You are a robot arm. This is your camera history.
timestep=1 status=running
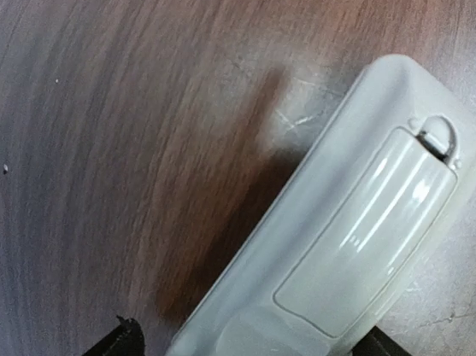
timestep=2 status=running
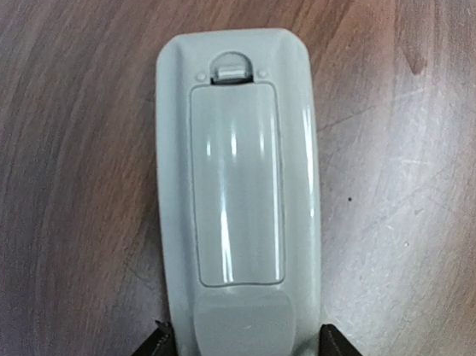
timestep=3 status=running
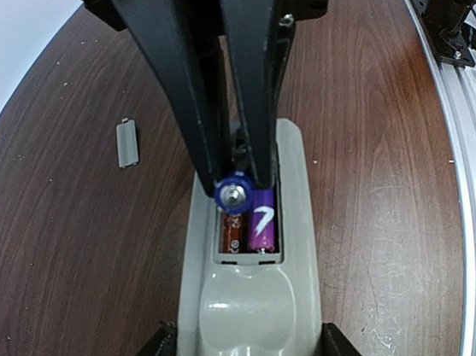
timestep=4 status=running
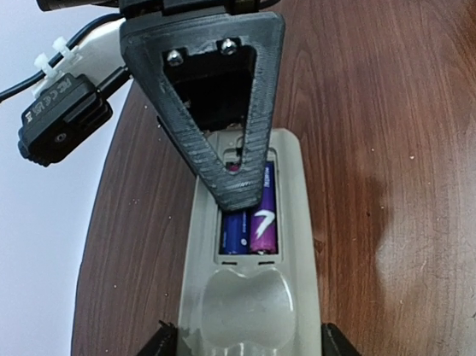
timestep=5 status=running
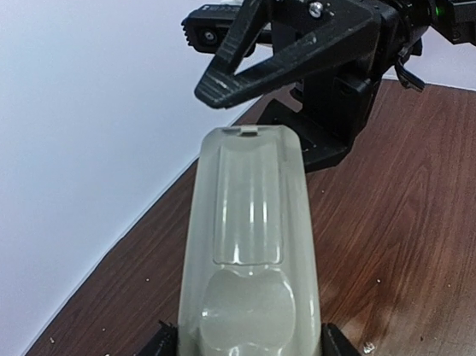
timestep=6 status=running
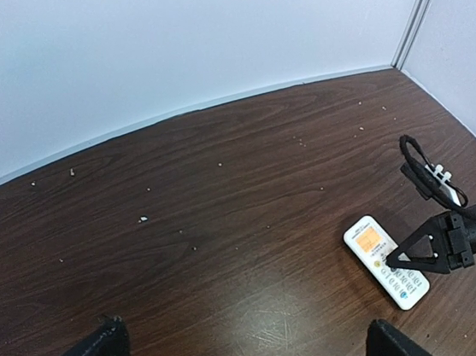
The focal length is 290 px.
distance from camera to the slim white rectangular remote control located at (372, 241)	33.4 cm
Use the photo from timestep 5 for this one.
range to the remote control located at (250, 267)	9.1 cm
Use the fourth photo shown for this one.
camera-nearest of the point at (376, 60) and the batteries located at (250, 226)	The batteries located at (250, 226)
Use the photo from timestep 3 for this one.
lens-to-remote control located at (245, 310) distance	8.1 cm
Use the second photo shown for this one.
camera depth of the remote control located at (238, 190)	7.9 cm
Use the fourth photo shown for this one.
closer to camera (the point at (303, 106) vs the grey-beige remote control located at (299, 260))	The grey-beige remote control located at (299, 260)
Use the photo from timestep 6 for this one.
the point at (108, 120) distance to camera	45.8 cm
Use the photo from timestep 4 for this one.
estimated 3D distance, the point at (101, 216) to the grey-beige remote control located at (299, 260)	48.9 cm
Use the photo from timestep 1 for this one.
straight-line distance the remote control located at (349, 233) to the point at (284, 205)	1.8 cm
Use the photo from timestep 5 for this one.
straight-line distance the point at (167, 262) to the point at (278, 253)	36.9 cm
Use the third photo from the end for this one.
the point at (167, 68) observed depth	10.6 cm
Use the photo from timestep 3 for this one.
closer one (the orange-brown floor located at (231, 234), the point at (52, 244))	The orange-brown floor located at (231, 234)
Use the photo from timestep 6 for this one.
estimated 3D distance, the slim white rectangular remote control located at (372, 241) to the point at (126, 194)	33.9 cm
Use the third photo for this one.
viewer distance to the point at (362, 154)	26.6 cm
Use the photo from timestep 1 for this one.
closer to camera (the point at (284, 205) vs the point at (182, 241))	The point at (284, 205)
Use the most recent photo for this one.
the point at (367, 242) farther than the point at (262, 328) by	4.8 cm
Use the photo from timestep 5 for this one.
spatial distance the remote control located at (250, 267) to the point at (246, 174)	3.9 cm
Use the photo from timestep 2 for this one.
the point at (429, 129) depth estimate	9.8 cm
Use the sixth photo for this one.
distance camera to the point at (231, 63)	50.2 cm
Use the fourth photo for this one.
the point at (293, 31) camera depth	40.0 cm
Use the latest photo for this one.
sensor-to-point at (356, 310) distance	29.8 cm
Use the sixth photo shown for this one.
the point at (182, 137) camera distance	46.0 cm
